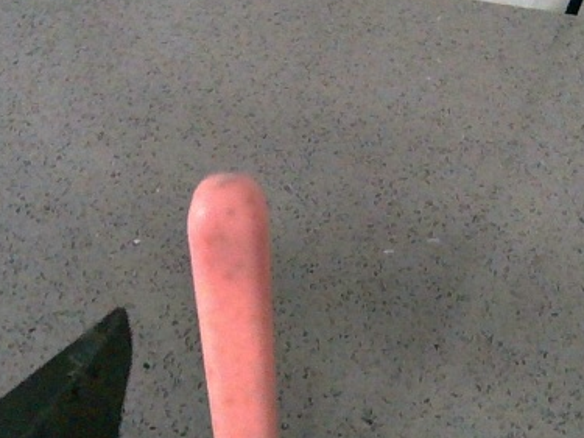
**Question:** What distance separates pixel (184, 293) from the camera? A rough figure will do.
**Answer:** ~27cm

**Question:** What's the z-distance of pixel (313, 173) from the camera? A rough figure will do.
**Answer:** ~30cm

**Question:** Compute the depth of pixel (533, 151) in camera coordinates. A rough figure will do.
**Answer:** ~31cm

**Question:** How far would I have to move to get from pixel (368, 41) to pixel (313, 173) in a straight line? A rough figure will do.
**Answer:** ~10cm

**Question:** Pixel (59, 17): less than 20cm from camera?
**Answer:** nope

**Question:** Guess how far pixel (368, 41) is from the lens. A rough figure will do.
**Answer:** ~35cm

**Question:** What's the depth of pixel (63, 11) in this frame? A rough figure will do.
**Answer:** ~38cm

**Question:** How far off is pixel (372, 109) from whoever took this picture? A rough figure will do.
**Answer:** ~32cm

